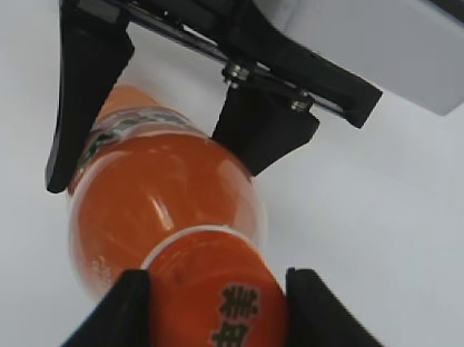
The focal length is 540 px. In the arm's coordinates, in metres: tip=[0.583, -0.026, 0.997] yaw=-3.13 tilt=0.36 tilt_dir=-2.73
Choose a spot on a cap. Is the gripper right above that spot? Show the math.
Cap: at (220, 330)
Going straight down, the gripper lands at: (219, 314)
Error right in the picture ~ -0.004 m
Error up in the picture ~ 0.004 m
Picture right, in the arm's axes = (cos(yaw), sin(yaw)) = (cos(-3.13), sin(-3.13)) = (-1.000, -0.012)
Picture up, in the arm's axes = (-sin(yaw), cos(yaw)) = (0.012, -1.000)
Move = error right * picture right + error up * picture up = -0.004 * (-1.000, -0.012) + 0.004 * (0.012, -1.000) = (0.004, -0.004) m
Goal = tip + move = (0.583, -0.026) + (0.004, -0.004) = (0.587, -0.030) m
Length of the move = sqrt(0.004**2 + (-0.004)**2) = 0.006 m
Lined up (within 0.02 m)? 0.006 < 0.02, so yes
